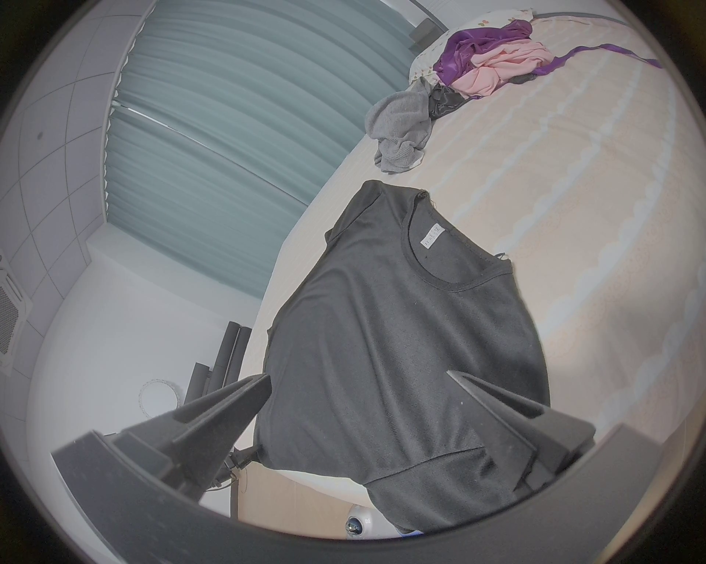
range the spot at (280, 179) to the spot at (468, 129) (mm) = 1608
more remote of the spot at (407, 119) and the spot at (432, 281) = spot at (407, 119)
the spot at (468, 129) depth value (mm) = 241
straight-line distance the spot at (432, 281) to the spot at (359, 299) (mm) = 119
